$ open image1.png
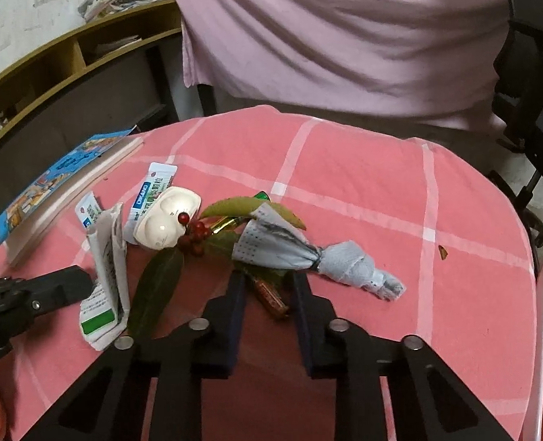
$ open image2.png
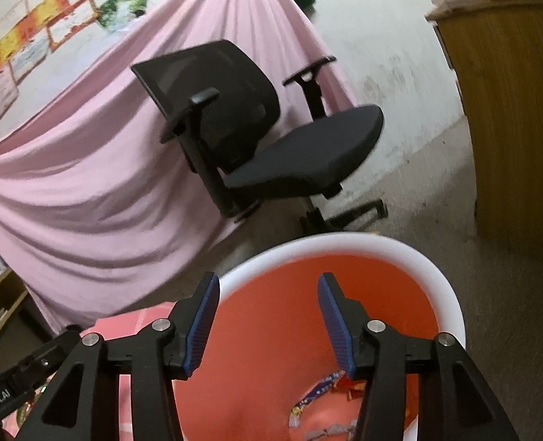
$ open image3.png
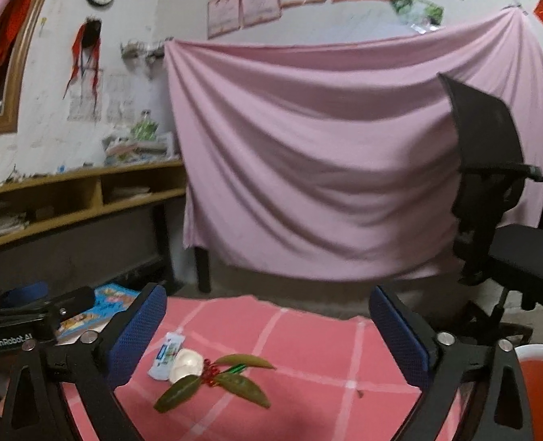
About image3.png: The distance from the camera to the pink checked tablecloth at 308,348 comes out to 0.243 m.
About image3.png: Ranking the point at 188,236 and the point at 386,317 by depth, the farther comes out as the point at 188,236.
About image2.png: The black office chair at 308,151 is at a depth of 0.537 m.
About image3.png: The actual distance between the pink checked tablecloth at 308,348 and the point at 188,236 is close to 0.966 m.
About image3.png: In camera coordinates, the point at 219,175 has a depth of 1.039 m.
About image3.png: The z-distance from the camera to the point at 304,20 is 0.824 m.
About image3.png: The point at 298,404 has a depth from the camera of 0.172 m.
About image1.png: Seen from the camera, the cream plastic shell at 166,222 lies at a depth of 0.135 m.
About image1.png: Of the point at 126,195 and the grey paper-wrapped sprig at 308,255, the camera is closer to the grey paper-wrapped sprig at 308,255.
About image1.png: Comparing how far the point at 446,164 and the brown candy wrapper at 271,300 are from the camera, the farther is the point at 446,164.
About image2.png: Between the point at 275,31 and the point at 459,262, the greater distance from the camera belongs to the point at 275,31.
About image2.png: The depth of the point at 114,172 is 0.804 m.
